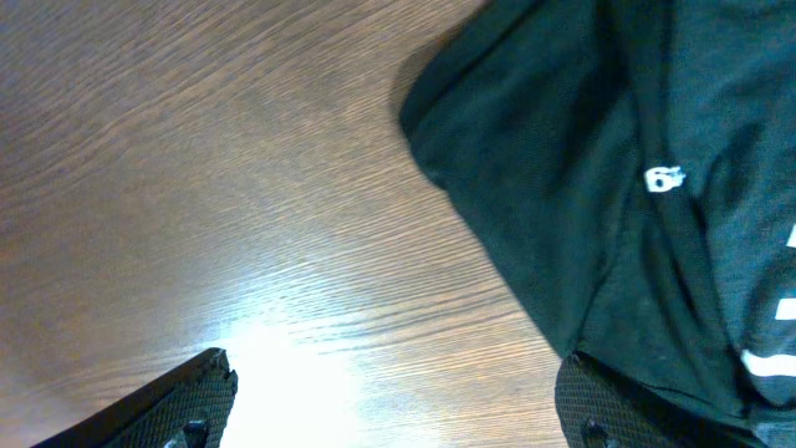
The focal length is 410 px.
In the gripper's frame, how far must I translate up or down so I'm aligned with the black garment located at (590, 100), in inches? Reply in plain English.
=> The TCP, moving up or down in gripper coordinates to center on the black garment located at (590, 100), needs to go 1.9 in up.
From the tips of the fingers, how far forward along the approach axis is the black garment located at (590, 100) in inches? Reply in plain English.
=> In the gripper's forward direction, the gap from the tips to the black garment located at (590, 100) measures 3.9 in.
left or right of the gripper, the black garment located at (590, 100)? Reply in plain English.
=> With respect to the fingers, the black garment located at (590, 100) is located on the right.
